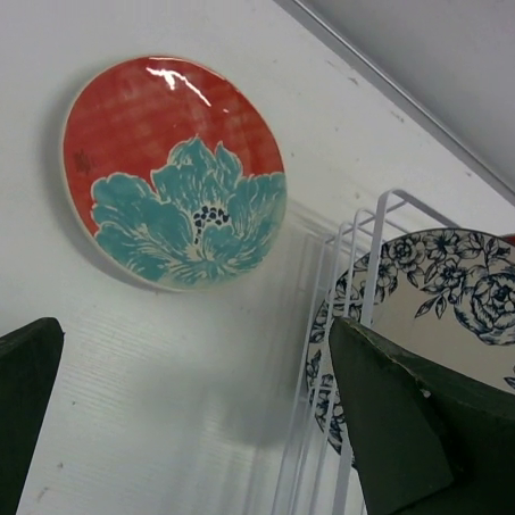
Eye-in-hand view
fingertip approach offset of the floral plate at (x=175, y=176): 9.4 inches.
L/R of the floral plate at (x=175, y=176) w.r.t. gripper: Left.
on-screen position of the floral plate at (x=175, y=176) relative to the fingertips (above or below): Above.
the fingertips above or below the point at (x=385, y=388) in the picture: Above.
